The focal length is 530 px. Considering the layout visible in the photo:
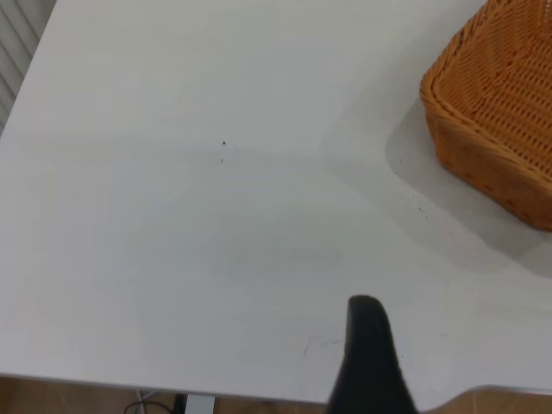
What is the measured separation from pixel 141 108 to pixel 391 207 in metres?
0.261

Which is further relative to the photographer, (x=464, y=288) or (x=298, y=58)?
(x=298, y=58)

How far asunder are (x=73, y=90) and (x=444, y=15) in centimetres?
40.4

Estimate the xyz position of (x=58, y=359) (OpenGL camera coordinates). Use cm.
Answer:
(-17.2, -11.2, -41.0)

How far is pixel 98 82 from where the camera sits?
537 mm

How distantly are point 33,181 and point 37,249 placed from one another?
0.229ft

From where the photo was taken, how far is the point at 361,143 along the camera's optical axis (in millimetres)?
511

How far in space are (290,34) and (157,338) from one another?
34.8 cm

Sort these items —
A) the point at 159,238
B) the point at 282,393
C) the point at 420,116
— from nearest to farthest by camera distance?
1. the point at 282,393
2. the point at 159,238
3. the point at 420,116

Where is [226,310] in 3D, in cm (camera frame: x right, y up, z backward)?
(-4.5, -7.9, -43.0)

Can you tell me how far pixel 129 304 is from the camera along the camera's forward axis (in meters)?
0.432

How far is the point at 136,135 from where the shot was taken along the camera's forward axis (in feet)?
1.668

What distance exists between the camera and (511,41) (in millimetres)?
533

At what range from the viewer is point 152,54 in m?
0.556

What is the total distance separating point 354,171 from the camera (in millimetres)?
496

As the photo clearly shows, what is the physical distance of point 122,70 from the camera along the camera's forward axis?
1.791ft

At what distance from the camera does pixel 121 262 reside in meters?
0.448

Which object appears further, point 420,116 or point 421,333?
point 420,116

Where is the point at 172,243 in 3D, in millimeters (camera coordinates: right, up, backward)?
(-94, -26, -457)

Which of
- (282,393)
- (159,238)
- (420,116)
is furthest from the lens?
(420,116)

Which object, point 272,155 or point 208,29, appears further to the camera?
point 208,29

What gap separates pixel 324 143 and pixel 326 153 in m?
0.011

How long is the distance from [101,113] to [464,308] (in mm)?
380
